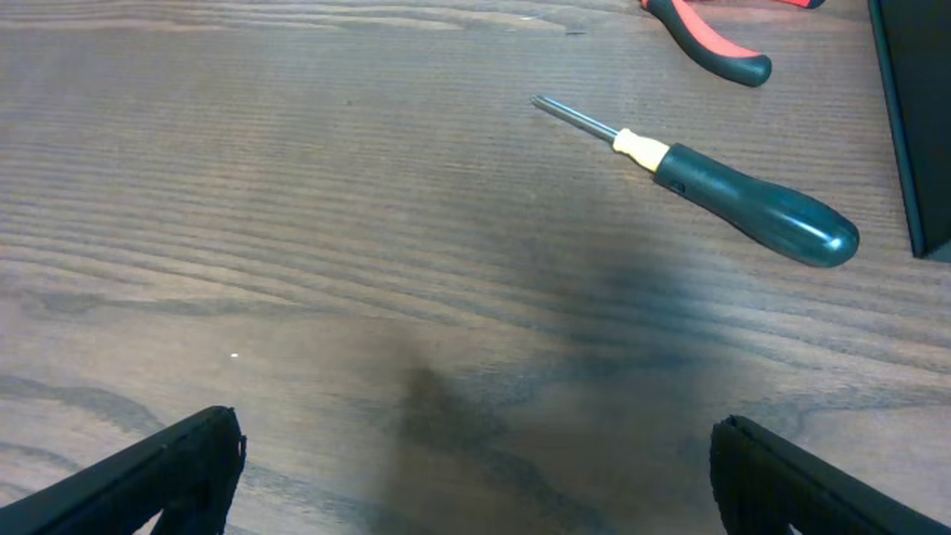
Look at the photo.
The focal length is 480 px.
left-right and up-down from the gripper's centerline to the dark-handled screwdriver at column 774, row 213:
right 11 centimetres / up 1 centimetre
gripper advance to level with the dark-handled screwdriver at column 774, row 213:
10 centimetres
